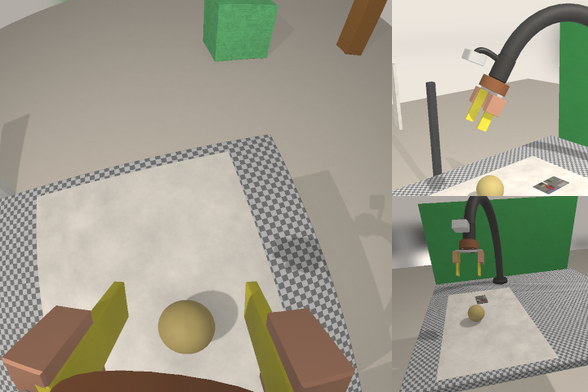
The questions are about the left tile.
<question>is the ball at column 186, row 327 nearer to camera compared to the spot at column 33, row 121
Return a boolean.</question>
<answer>true</answer>
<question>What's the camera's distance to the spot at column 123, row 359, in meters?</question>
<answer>0.271 meters</answer>
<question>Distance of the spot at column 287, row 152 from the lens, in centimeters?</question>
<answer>145.7 centimeters</answer>
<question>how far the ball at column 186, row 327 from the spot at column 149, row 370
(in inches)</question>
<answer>4.3 inches</answer>
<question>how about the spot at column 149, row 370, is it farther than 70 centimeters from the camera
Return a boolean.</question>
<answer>false</answer>
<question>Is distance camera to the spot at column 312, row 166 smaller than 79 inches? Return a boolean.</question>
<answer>true</answer>
